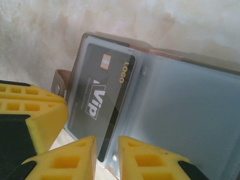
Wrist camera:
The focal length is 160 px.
the dark card near (98, 88) relative to the jaws, all three axes please
Report lengths in inches. Round it.
Answer:
Left: 0 in, up: 0 in, forward: 2 in
